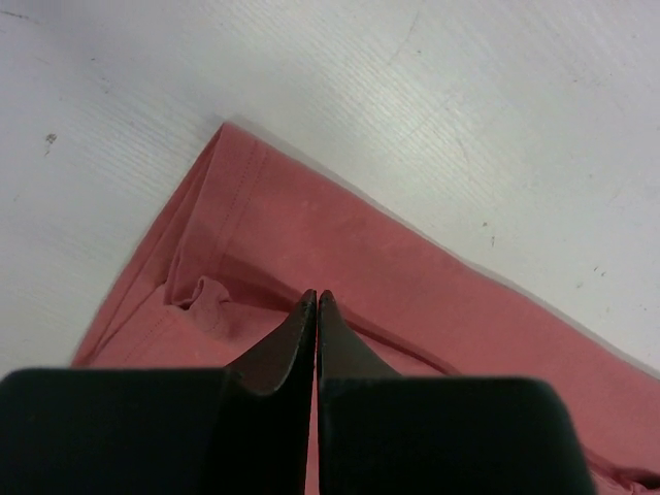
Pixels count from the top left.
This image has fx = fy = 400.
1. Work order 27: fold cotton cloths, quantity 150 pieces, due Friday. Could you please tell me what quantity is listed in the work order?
The work order lists a quantity of 150 pieces.
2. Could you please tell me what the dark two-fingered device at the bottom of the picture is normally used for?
It is normally used for gripping and picking up objects.
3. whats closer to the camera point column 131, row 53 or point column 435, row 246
point column 131, row 53
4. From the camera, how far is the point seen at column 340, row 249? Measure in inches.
8.5
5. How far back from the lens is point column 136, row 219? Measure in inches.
7.9
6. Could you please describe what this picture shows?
The picture shows a folded piece of reddish-pink fabric lying on a pale, scuffed surface, with the dark fingers of a gripper in front of it at the bottom.
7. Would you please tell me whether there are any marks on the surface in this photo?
Yes, there are several small dark marks and scuffs on the surface.
